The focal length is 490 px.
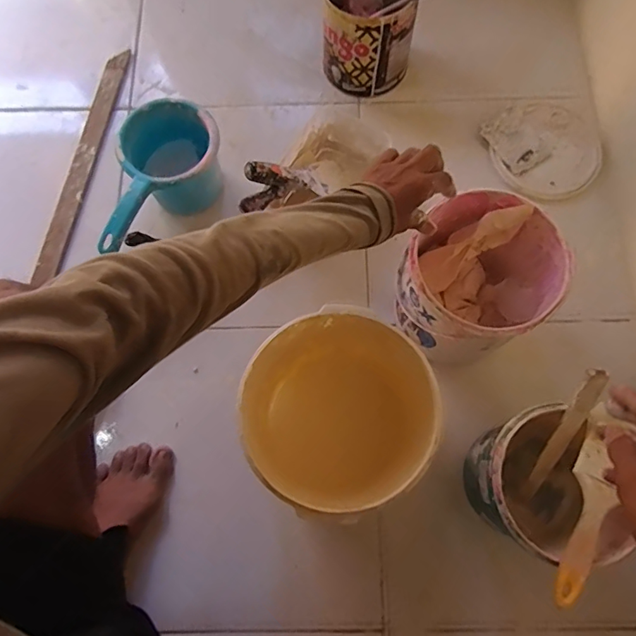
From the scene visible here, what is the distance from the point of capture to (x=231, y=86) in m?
0.871

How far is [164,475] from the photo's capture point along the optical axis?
2.165ft

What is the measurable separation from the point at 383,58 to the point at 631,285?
0.529 meters

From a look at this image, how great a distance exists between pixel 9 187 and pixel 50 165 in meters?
0.084

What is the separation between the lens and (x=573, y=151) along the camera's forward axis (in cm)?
81.2

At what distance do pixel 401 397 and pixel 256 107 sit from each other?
54.5 cm

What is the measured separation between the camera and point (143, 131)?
720mm

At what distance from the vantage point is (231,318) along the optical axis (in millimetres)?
776

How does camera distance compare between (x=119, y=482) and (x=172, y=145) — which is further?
(x=172, y=145)

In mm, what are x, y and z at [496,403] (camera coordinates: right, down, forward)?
(279, 134, 758)

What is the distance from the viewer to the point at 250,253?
372mm

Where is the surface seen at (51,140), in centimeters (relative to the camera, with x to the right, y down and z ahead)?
(-45.6, -30.5, 83.1)

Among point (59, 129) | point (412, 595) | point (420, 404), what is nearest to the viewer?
point (420, 404)

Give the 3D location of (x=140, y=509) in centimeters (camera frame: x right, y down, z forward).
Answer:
(-23.4, 25.3, 64.1)

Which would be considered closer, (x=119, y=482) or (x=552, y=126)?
(x=119, y=482)

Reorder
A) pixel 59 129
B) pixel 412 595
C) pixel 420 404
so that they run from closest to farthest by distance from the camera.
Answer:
pixel 420 404 → pixel 412 595 → pixel 59 129

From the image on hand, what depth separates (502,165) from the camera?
79.9 centimetres

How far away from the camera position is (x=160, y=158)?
751mm

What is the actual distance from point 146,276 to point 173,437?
0.443m

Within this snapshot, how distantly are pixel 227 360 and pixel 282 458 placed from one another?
18.0cm

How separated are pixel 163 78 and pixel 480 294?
0.671 m

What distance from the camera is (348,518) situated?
48.0 cm

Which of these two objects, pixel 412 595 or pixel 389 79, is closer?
pixel 412 595
